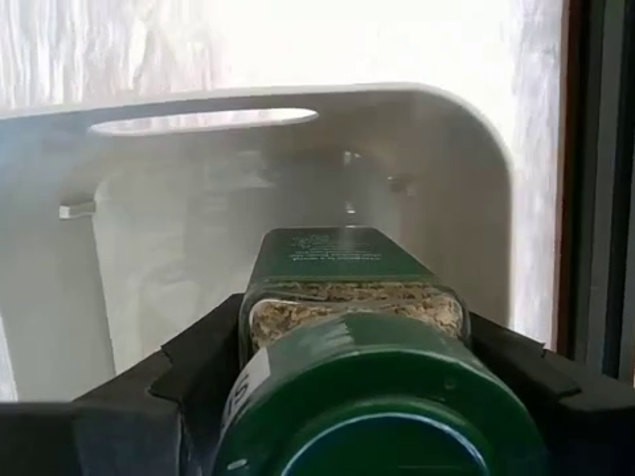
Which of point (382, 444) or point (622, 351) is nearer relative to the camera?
point (382, 444)

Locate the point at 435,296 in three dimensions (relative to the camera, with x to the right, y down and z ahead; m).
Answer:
(0.022, 0.011, 0.082)

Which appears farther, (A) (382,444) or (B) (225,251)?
(B) (225,251)

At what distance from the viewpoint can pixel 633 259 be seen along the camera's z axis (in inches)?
6.70

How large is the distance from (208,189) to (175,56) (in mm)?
55

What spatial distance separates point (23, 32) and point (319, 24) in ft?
0.388

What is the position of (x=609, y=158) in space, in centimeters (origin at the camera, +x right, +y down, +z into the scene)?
(11.1, -3.1, 16.7)

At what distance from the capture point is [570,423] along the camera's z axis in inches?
2.31

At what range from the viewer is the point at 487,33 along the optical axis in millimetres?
174

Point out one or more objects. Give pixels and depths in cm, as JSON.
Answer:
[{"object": "green-lidded jar", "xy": [379, 385], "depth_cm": 5.6}]

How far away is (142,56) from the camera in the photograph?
168 millimetres

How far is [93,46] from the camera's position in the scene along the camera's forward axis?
0.167 metres

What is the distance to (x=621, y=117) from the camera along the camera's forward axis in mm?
165

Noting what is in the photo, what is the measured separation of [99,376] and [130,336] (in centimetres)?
2.1

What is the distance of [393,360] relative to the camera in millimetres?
56

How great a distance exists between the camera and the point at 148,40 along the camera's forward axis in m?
0.168

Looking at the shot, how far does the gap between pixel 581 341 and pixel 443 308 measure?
13.5 cm
